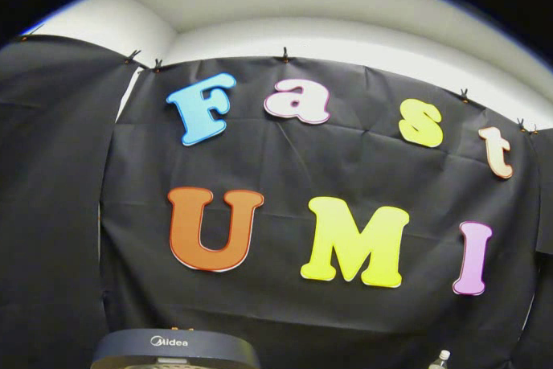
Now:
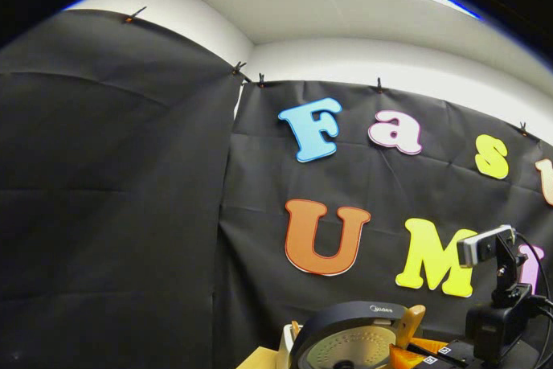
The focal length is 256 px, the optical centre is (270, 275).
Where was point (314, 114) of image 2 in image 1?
[204, 92]
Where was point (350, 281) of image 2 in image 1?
[245, 277]
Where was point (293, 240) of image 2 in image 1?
[178, 234]
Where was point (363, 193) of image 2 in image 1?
[256, 173]
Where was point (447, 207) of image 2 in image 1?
[362, 182]
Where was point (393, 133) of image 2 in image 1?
[294, 102]
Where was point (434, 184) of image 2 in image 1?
[345, 156]
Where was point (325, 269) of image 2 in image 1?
[215, 264]
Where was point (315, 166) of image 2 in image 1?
[202, 149]
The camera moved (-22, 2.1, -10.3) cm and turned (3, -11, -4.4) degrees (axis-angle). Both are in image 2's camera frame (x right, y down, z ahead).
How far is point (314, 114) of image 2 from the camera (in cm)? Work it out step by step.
Match in image 1: (204, 92)
Lens distortion: too large to triangulate
Depth ≈ 85.1 cm
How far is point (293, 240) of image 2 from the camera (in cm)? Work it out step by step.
Match in image 1: (178, 234)
Lens distortion: too large to triangulate
Depth ≈ 93.8 cm
